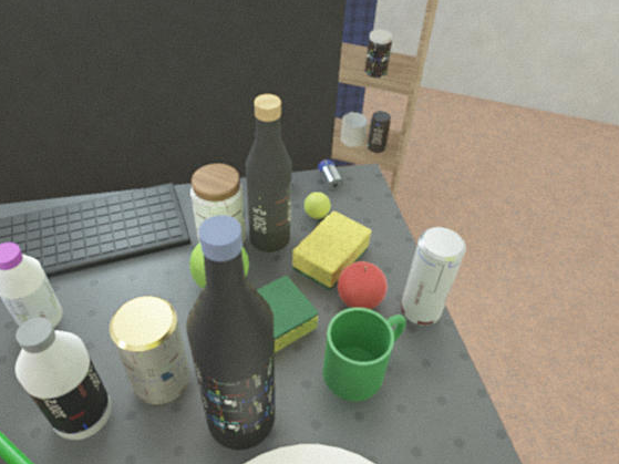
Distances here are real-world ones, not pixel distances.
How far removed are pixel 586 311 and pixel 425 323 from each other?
4.722ft

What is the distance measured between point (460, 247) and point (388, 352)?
0.15m

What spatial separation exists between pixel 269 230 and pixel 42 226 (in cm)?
33.0

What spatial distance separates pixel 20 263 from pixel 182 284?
0.20 m

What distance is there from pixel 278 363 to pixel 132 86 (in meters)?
0.67

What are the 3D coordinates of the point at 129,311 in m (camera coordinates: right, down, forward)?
(-0.184, 0.081, 0.539)

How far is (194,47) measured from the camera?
3.320 ft

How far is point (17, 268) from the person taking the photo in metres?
0.59

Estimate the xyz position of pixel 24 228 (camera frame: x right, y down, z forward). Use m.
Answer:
(-0.407, -0.005, 0.754)

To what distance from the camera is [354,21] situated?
1881 mm

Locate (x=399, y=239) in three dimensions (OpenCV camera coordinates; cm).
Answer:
(13.4, 1.2, 79.4)

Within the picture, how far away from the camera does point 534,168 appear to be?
2.40 metres

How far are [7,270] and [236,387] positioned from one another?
31.1 centimetres

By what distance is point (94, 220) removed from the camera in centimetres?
77.1

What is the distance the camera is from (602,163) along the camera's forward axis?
2.45 meters

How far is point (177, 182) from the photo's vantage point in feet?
4.05

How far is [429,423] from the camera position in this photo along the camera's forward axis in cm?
59.8

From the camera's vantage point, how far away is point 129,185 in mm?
1211
